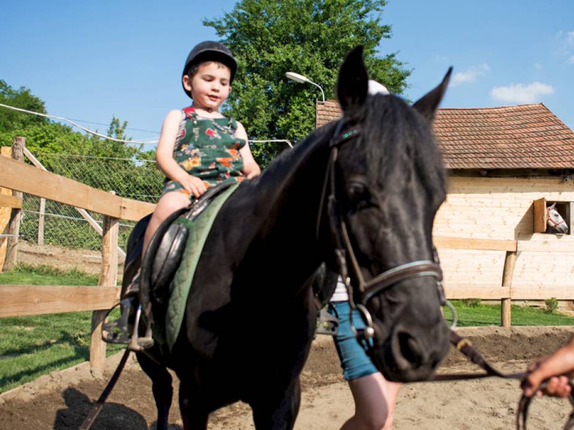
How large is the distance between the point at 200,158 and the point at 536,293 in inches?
303

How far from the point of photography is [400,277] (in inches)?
65.9

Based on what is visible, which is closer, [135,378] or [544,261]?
[135,378]

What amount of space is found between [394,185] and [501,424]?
3.69m

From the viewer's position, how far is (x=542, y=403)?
5174 millimetres

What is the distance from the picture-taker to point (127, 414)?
16.0ft

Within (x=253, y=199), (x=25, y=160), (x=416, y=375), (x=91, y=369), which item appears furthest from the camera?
(x=25, y=160)

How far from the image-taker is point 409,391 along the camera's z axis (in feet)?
19.2

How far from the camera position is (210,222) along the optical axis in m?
2.77

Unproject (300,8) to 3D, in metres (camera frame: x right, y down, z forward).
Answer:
(0.82, -11.98, 34.79)

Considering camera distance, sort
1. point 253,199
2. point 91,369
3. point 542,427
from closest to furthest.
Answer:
point 253,199, point 542,427, point 91,369

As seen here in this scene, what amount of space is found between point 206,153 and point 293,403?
1429 millimetres

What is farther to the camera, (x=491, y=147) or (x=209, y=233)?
(x=491, y=147)

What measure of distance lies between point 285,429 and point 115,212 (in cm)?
351

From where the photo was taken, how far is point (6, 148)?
11637mm

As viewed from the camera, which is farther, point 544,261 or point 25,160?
point 544,261

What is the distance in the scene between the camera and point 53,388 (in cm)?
489

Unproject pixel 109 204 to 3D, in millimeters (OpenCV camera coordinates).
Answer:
(-1580, -92, 5597)

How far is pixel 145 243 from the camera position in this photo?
319 cm

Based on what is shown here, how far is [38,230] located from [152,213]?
10.6 meters

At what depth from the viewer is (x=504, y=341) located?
8131mm

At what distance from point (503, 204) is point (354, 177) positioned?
650 inches

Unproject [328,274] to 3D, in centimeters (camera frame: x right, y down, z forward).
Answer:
(20, 28, 286)
